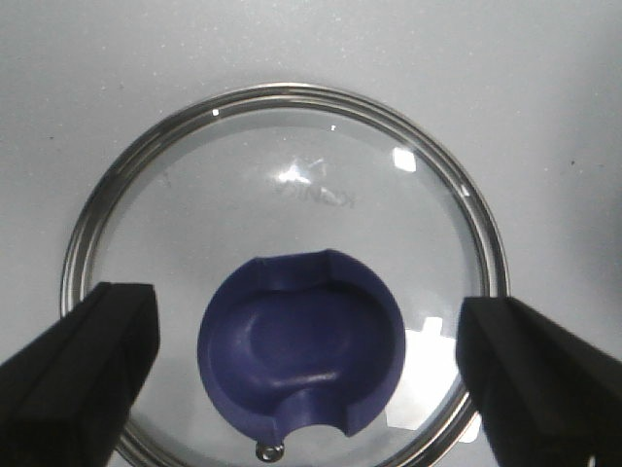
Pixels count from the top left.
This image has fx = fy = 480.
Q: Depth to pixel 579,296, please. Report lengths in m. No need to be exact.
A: 0.21m.
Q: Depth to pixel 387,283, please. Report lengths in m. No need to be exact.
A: 0.20m.
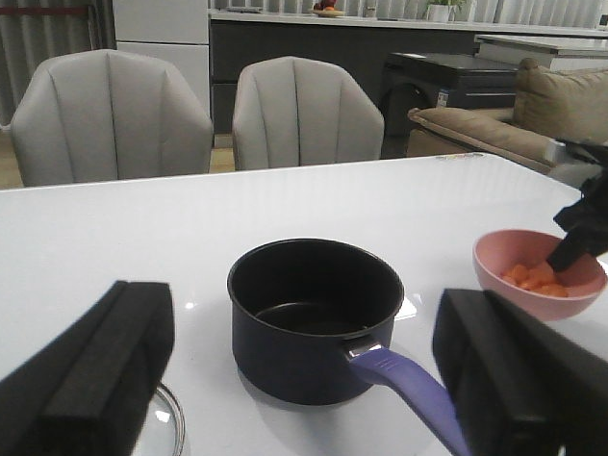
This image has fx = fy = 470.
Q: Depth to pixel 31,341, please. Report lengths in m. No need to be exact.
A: 0.49m.
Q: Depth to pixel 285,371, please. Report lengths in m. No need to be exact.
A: 0.41m.
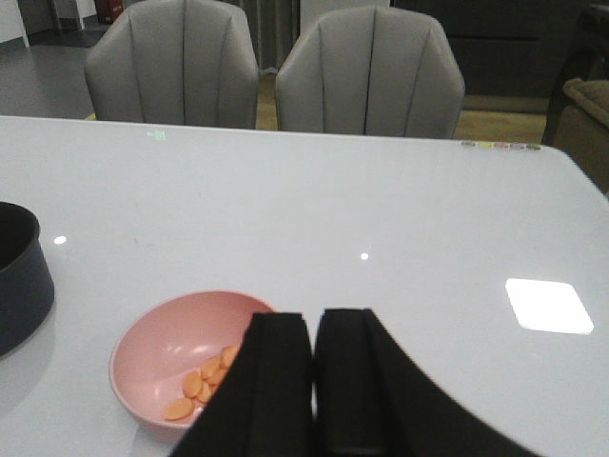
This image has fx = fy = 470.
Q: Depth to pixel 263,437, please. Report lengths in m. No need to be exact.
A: 0.07m.
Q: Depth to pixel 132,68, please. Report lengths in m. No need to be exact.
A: 1.33m.
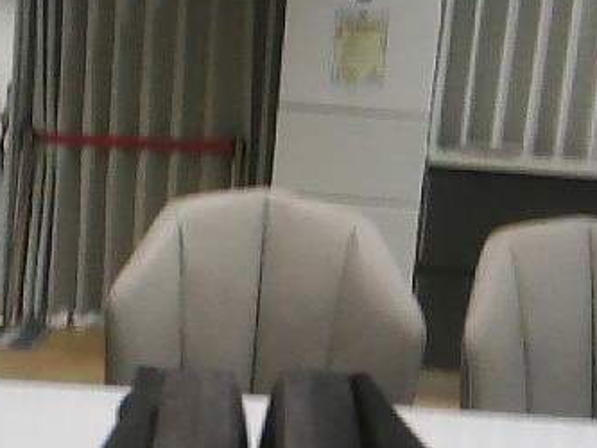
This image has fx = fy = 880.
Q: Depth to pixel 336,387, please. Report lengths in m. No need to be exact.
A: 0.11m.
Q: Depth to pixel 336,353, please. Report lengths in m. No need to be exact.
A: 1.37m.
